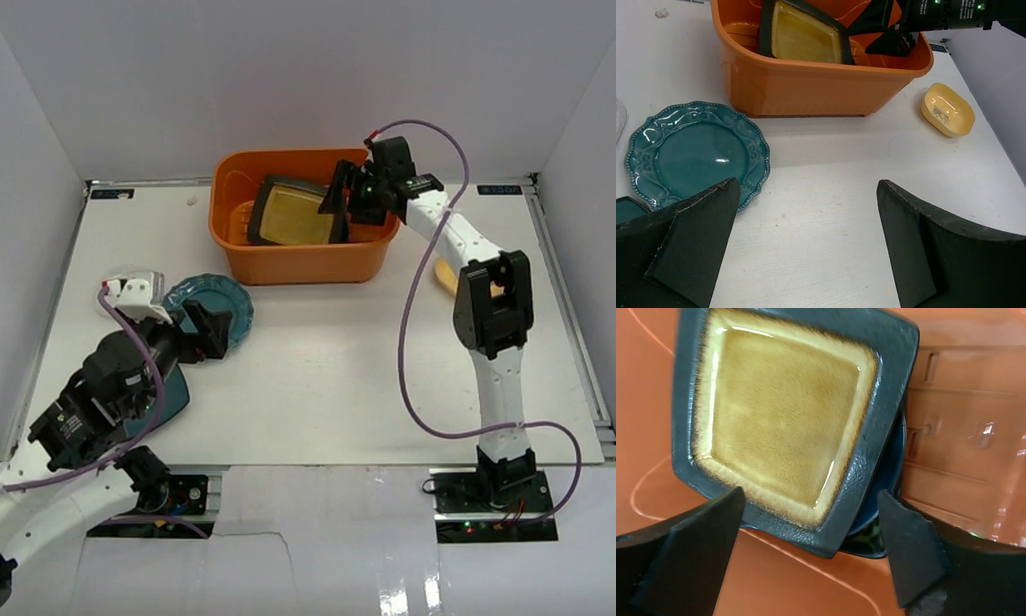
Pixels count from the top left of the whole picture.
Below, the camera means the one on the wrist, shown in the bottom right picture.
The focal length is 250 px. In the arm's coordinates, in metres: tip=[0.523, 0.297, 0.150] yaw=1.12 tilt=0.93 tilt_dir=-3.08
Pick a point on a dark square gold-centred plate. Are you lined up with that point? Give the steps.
Dark square gold-centred plate: pixel (784, 430)
Spot straight below the gripper: (848, 481)
Offset right in the picture ≈ -0.063 m
Offset up in the picture ≈ 0.038 m
Picture right, in the arm's axes = (cos(yaw), sin(yaw)) = (cos(1.12), sin(1.12)) = (0.436, 0.900)
Picture up, in the arm's axes = (-sin(yaw), cos(yaw)) = (-0.900, 0.436)
Move = offset right × picture right + offset up × picture up = -0.063 × (0.436, 0.900) + 0.038 × (-0.900, 0.436) = (-0.062, -0.040) m
Goal = tip + move = (0.523, 0.297) + (-0.062, -0.040) = (0.461, 0.257) m
Length of the move = √((-0.062)² + (-0.040)²) = 0.074 m
Lined up (within 0.02 m)? 0.074 ≥ 0.02, so no
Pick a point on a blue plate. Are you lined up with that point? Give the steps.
Blue plate: pixel (896, 459)
Spot straight below the gripper: (848, 481)
Offset right in the picture ≈ 0.032 m
Offset up in the picture ≈ 0.019 m
Picture right, in the arm's axes = (cos(yaw), sin(yaw)) = (cos(1.12), sin(1.12)) = (0.436, 0.900)
Picture up, in the arm's axes = (-sin(yaw), cos(yaw)) = (-0.900, 0.436)
Move = offset right × picture right + offset up × picture up = 0.032 × (0.436, 0.900) + 0.019 × (-0.900, 0.436) = (-0.003, 0.037) m
Goal = tip + move = (0.523, 0.297) + (-0.003, 0.037) = (0.520, 0.334) m
Length of the move = √((-0.003)² + 0.037²) = 0.037 m
Lined up (within 0.02 m)? 0.037 ≥ 0.02, so no
